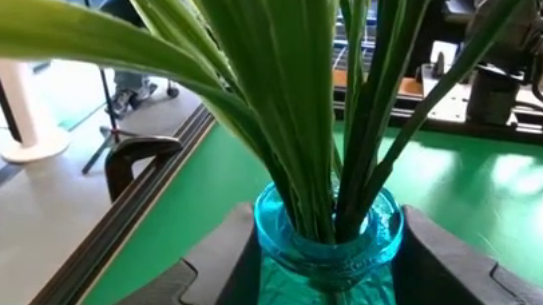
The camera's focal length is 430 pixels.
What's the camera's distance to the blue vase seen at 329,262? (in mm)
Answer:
92 millimeters.
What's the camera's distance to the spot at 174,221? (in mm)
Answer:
424 millimeters.
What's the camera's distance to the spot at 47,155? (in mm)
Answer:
2008 millimeters.
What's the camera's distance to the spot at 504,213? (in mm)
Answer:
428 millimeters.
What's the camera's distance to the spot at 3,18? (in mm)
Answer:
55 millimeters.
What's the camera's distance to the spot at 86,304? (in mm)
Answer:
342 millimeters.
